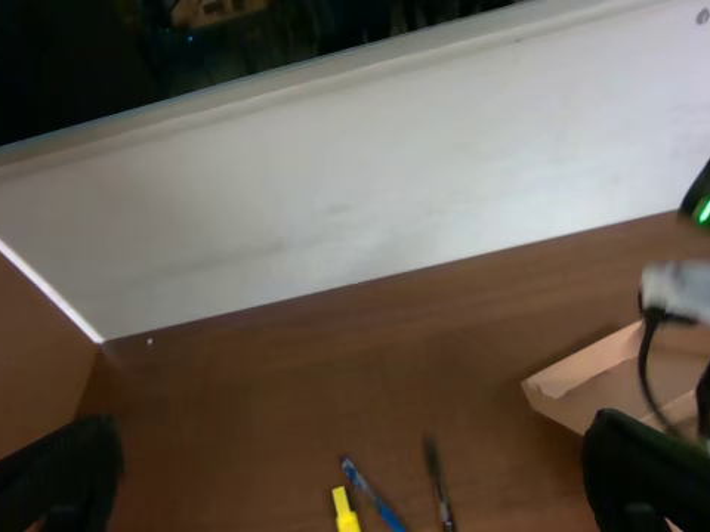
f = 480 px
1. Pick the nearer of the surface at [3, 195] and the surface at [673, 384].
the surface at [673, 384]
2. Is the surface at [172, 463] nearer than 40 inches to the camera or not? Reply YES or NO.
YES
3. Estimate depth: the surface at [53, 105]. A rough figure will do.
27 inches
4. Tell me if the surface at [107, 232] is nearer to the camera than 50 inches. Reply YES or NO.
YES
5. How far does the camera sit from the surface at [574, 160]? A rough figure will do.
29 inches
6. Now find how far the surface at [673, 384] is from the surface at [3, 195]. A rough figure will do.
37 inches
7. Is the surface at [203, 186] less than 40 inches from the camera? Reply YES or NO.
YES
